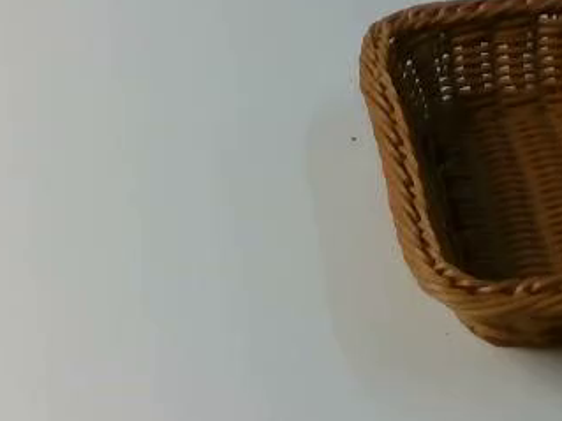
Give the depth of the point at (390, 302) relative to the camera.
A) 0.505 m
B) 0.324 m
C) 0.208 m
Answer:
A
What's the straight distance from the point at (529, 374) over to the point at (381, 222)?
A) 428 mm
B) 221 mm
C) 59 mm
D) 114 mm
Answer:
D
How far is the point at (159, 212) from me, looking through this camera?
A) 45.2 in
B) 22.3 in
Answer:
B
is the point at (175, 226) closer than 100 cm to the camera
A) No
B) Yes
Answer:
B
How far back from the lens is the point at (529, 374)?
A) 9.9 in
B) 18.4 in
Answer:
B
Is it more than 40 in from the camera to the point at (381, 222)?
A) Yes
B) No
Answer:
B
